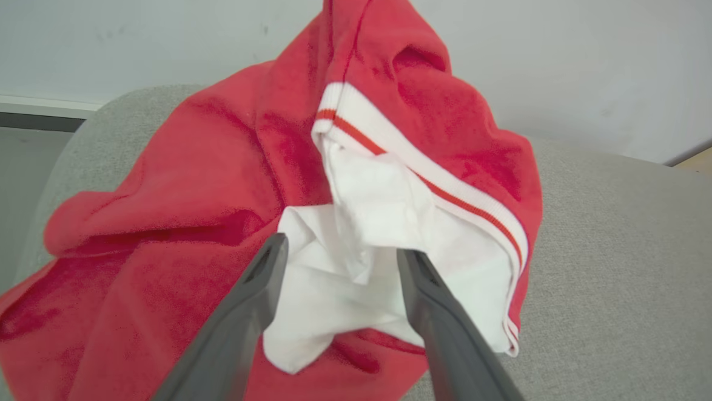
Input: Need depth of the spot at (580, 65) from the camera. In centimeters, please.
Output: Around 44.8 centimeters.
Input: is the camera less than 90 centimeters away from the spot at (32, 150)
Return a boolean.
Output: True
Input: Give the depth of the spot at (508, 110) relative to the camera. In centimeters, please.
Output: Around 51.9 centimeters.
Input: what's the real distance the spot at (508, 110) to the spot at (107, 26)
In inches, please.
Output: Around 23.1 inches.
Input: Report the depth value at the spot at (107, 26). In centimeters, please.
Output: Around 34.9 centimeters.
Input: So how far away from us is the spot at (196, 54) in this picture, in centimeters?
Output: Around 39.3 centimeters.
